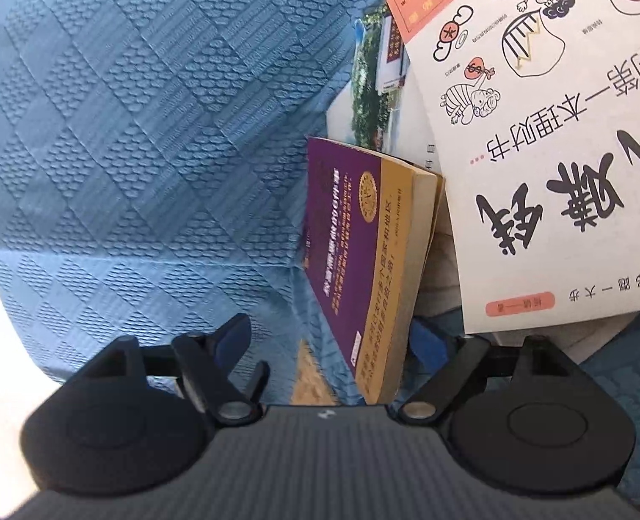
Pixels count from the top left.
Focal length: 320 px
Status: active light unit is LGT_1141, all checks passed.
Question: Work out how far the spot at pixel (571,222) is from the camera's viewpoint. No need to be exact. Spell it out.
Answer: Three inches.

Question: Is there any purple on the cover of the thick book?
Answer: Yes, part of the thick book's cover is purple.

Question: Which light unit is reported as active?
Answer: The active light unit is LGT_1141.

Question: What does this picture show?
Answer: A black gripper is in front of a thick book, a white printed cover with cartoon drawings and other printed items, all lying on blue quilted fabric.

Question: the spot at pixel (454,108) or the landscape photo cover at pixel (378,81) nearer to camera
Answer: The spot at pixel (454,108).

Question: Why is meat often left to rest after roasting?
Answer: Resting lets the juices settle back through the meat so it stays moist when cut.

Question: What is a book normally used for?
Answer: A book is normally used for reading.

